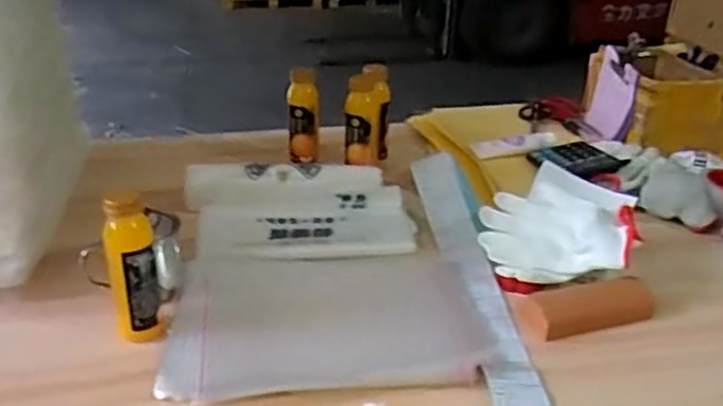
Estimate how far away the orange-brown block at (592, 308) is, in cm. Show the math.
Opposite edges: (521, 321), (652, 293)
Physical size ≈ 16.0 cm
Size in pixels = sqrt((652 - 521)^2 + (321 - 293)^2) = 134 px
Focal length ≈ 710 px
Distance from the camera = focal length * physical size / size in pixels = 710 * 16.0 / 134 = 84.8 cm
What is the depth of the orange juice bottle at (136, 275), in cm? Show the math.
Opposite edges: (122, 191), (138, 342)
Physical size ≈ 16.9 cm
Size in pixels = sqrt((138 - 122)^2 + (342 - 191)^2) = 152 px
Distance from the camera = focal length * physical size / size in pixels = 710 * 16.9 / 152 = 78.9 cm
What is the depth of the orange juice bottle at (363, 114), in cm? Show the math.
Opposite edges: (370, 75), (358, 165)
Physical size ≈ 14.4 cm
Size in pixels = sqrt((370 - 358)^2 + (165 - 75)^2) = 91 px
Distance from the camera = focal length * physical size / size in pixels = 710 * 14.4 / 91 = 112.4 cm
